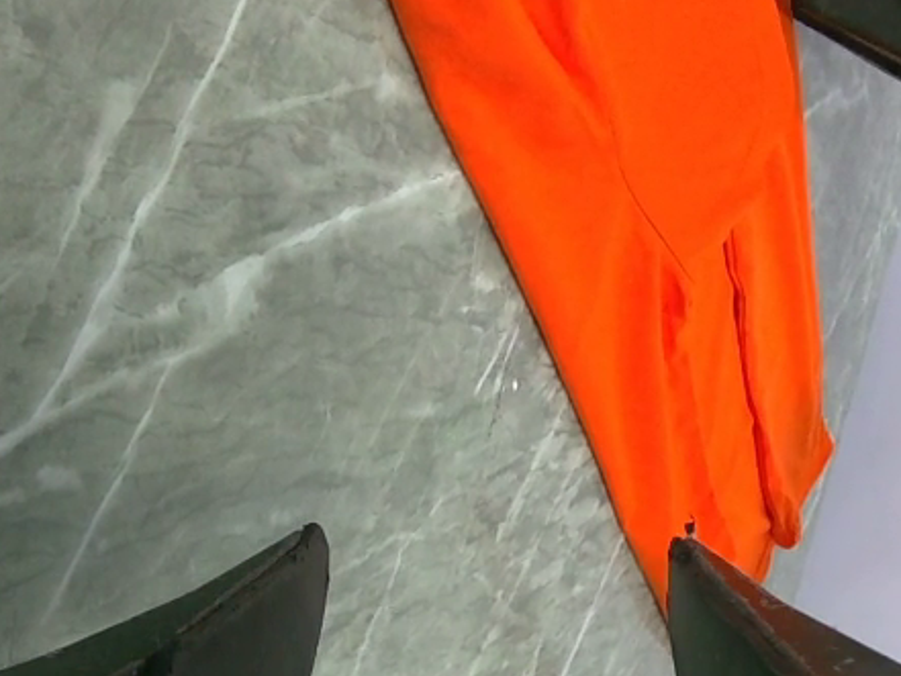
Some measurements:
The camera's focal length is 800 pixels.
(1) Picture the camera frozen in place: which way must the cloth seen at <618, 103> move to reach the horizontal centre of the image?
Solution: left
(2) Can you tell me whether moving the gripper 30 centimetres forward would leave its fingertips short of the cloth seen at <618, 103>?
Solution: no
